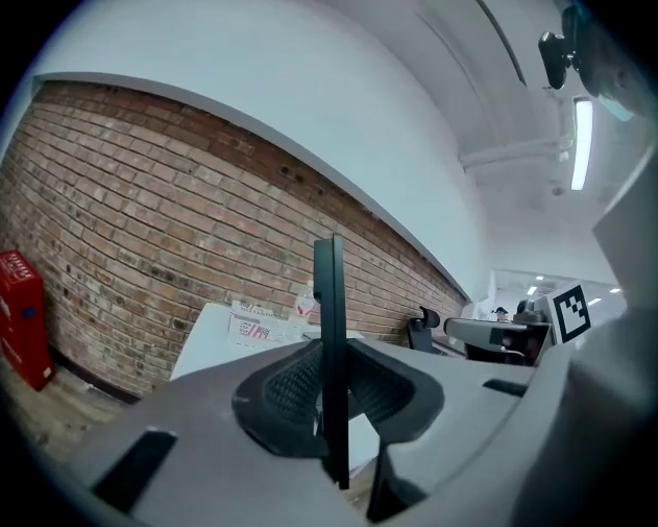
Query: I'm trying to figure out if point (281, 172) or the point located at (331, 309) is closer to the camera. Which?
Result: The point located at (331, 309)
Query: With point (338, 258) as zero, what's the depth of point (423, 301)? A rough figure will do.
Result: 48 inches
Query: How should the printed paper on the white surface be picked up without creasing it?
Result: Lift it gently by an edge
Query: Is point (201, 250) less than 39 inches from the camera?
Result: Yes
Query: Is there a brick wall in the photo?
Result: Yes, there is
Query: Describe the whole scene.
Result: This is a wide-angle view of an indoor space that looks like an office, with a brick wall below a white upper wall. A black chair and a white surface with printed papers are near the middle, and a red box-shaped object stands on the floor at the left. At the right are a black-and-white square marker and a bright ceiling light.
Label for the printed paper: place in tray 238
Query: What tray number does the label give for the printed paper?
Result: Tray 238
